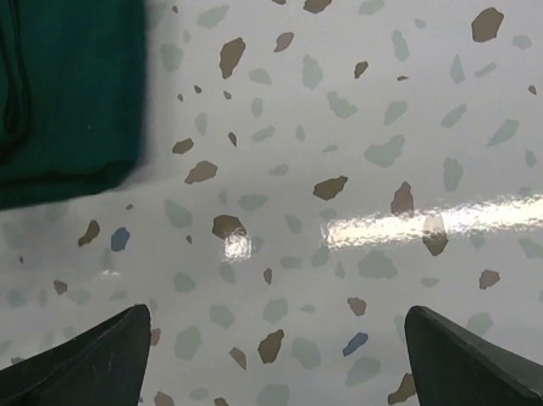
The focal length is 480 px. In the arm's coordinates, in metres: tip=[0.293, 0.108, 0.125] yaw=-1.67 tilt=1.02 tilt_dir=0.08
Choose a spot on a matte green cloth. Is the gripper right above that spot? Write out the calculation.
Matte green cloth: pixel (12, 59)
Where the gripper would land: (337, 318)
Offset right in the picture ≈ -0.191 m
Offset up in the picture ≈ 0.155 m
Picture right, in the arm's axes = (cos(yaw), sin(yaw)) = (cos(-1.67), sin(-1.67)) = (-0.099, -0.995)
Picture up, in the arm's axes = (-sin(yaw), cos(yaw)) = (0.995, -0.099)
Move = offset right × picture right + offset up × picture up = -0.191 × (-0.099, -0.995) + 0.155 × (0.995, -0.099) = (0.173, 0.175) m
Target = tip + move = (0.293, 0.108) + (0.173, 0.175) = (0.466, 0.283) m
Length of the move = √(0.173² + 0.175²) = 0.246 m
Lined up (within 0.02 m)? 0.246 ≥ 0.02, so no
